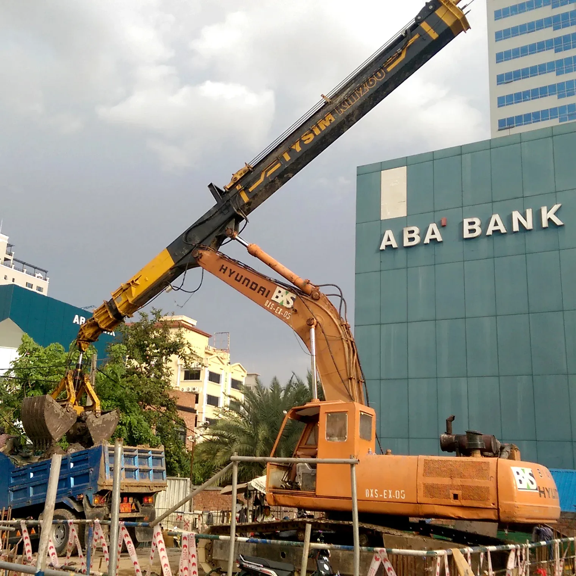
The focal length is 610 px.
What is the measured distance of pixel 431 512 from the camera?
33.7ft

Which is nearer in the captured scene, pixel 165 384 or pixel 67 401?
pixel 67 401

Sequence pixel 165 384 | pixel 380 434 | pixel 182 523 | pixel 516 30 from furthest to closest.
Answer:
pixel 516 30 > pixel 165 384 > pixel 380 434 > pixel 182 523

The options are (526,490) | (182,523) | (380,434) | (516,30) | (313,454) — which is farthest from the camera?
(516,30)

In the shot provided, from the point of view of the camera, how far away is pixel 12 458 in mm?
16594

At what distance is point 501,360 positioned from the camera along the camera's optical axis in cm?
2456

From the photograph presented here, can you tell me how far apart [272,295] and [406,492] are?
6101mm

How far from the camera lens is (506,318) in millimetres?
24734

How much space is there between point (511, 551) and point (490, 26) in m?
79.0

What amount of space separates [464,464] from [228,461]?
2335cm

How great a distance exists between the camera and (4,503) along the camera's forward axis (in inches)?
632

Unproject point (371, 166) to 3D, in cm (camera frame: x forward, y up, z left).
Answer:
(2934, 588, -404)

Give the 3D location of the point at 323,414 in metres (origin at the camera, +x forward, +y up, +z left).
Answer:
(11.72, -2.44, -0.68)

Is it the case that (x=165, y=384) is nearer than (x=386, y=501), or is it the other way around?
(x=386, y=501)

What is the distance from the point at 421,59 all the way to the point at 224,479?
22651mm

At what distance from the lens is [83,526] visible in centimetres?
1469

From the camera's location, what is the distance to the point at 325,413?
11.7 metres

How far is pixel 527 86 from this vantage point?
72438 mm

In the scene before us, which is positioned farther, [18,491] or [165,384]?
[165,384]

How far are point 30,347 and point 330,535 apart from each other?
23.4 metres

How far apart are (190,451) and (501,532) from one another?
24038mm

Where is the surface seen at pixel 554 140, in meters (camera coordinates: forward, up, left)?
(25.20, 6.12, -11.08)

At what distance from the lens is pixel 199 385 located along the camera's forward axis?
221 ft
